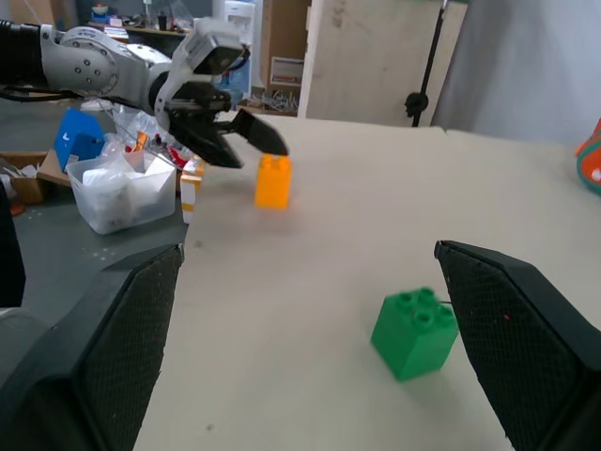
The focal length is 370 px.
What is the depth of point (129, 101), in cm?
38.7
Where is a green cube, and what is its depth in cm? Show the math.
Location: (413, 333)
Endpoints: (401, 292), (427, 373)
Span in the image = √((427 − 401)² + (373 − 292)²) = 85 px
Real span ≈ 5.1 cm
Depth = focal length × real span / span in the image = 370 × 5.1 / 85 = 22.2 cm
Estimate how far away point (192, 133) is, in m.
0.343
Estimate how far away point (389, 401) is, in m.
0.204
